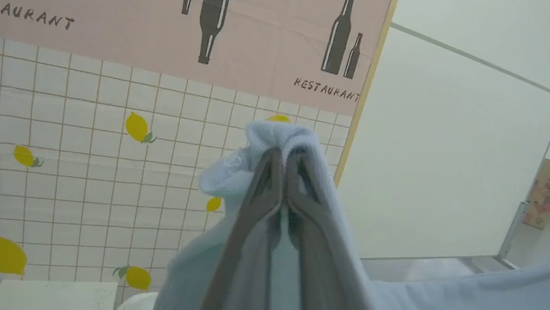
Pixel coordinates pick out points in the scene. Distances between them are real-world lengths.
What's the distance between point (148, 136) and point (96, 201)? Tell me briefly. 16.8 cm
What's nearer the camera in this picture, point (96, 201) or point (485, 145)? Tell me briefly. Should be point (96, 201).
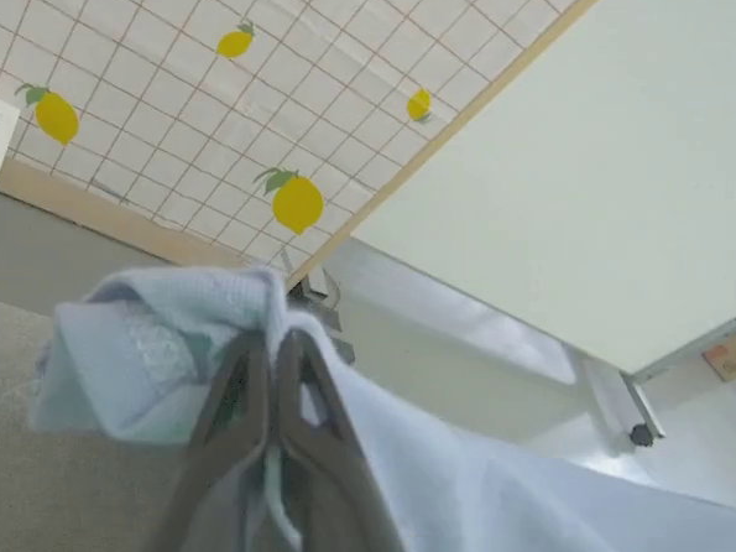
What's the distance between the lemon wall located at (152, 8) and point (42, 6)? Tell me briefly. 11.6 cm
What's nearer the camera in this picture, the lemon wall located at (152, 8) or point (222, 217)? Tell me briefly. Should be the lemon wall located at (152, 8).
